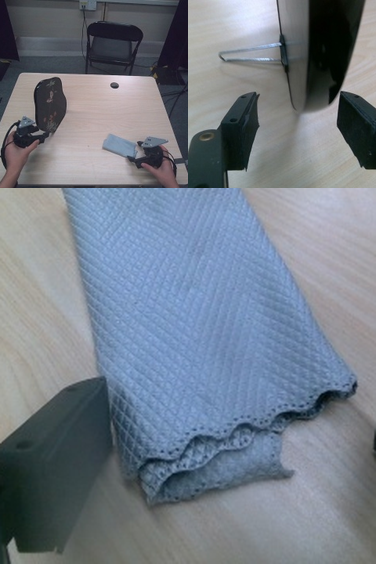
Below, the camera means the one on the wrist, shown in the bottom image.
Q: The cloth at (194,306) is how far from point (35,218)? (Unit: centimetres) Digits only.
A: 9.7
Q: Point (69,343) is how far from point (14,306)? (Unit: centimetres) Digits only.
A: 3.1
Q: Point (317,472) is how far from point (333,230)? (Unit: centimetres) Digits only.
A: 10.5
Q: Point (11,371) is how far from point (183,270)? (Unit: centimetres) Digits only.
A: 6.9
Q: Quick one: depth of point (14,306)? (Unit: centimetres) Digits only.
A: 13.5
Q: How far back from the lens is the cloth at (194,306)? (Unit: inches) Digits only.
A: 4.5
